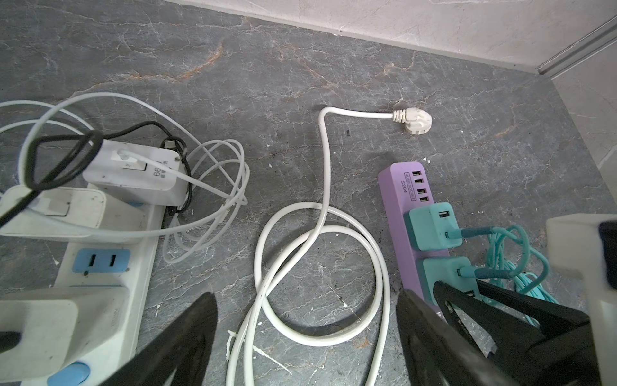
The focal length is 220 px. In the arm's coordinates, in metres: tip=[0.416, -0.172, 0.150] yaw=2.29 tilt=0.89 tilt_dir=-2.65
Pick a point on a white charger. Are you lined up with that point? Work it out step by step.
White charger: at (140, 177)
Where the gripper would land if lowered vertically: (271, 291)
Gap right in the image ~ -0.099 m
Gap up in the image ~ 0.069 m
Image right, in the arm's axes = (cos(yaw), sin(yaw)) = (cos(2.29), sin(2.29)) = (-0.659, 0.752)
Image up, in the arm's axes = (-sin(yaw), cos(yaw)) = (-0.752, -0.659)
Move = gap right * image right + gap up * image up = -0.099 * (-0.659, 0.752) + 0.069 * (-0.752, -0.659) = (0.013, -0.120) m
New position = tip + move = (0.416, -0.172) + (0.013, -0.120) = (0.429, -0.292) m
Length of the move = sqrt(0.013**2 + (-0.120)**2) = 0.121 m
Lined up (within 0.02 m)? 0.121 >= 0.02, so no
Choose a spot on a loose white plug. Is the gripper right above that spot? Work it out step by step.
Loose white plug: at (415, 120)
Where the gripper would land if lowered vertically: (271, 291)
Gap right in the image ~ 0.185 m
Gap up in the image ~ 0.199 m
Image right, in the arm's axes = (cos(yaw), sin(yaw)) = (cos(2.29), sin(2.29)) = (-0.659, 0.752)
Image up, in the arm's axes = (-sin(yaw), cos(yaw)) = (-0.752, -0.659)
Move = gap right * image right + gap up * image up = 0.185 * (-0.659, 0.752) + 0.199 * (-0.752, -0.659) = (-0.272, 0.008) m
New position = tip + move = (0.416, -0.172) + (-0.272, 0.008) = (0.144, -0.164) m
Length of the move = sqrt((-0.272)**2 + 0.008**2) = 0.272 m
Lined up (within 0.02 m)? 0.272 >= 0.02, so no
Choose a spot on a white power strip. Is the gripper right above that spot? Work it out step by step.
White power strip: at (110, 267)
Where the gripper would land if lowered vertically: (271, 291)
Gap right in the image ~ -0.125 m
Gap up in the image ~ 0.020 m
Image right, in the arm's axes = (cos(yaw), sin(yaw)) = (cos(2.29), sin(2.29)) = (-0.659, 0.752)
Image up, in the arm's axes = (-sin(yaw), cos(yaw)) = (-0.752, -0.659)
Move = gap right * image right + gap up * image up = -0.125 * (-0.659, 0.752) + 0.020 * (-0.752, -0.659) = (0.067, -0.107) m
New position = tip + move = (0.416, -0.172) + (0.067, -0.107) = (0.483, -0.279) m
Length of the move = sqrt(0.067**2 + (-0.107)**2) = 0.126 m
Lined up (within 0.02 m)? 0.126 >= 0.02, so no
